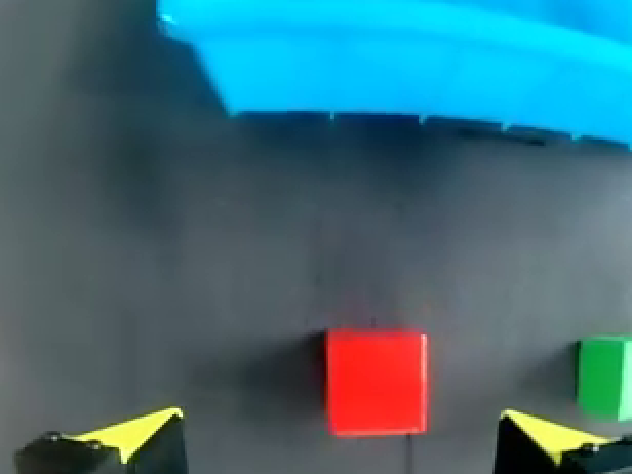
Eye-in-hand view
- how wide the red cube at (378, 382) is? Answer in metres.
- 0.030 m.
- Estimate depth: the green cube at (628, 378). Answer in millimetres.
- 124 mm.
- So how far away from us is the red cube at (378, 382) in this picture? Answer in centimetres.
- 11.9 cm.
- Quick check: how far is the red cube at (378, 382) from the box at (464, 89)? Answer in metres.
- 0.094 m.
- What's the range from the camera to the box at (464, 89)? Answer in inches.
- 5.0 in.
